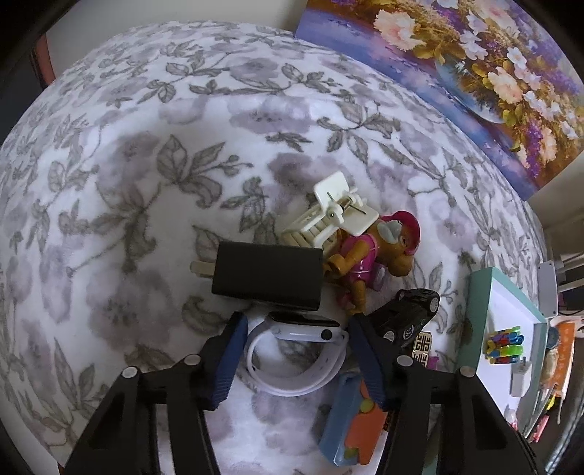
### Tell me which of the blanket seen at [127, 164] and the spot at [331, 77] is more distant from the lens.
spot at [331, 77]

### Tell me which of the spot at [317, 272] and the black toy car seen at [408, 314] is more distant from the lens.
black toy car seen at [408, 314]

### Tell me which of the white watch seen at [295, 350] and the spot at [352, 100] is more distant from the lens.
spot at [352, 100]

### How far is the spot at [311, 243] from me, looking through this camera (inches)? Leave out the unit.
4.6

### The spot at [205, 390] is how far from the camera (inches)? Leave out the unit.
2.5

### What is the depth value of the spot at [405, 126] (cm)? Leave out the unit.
19.9

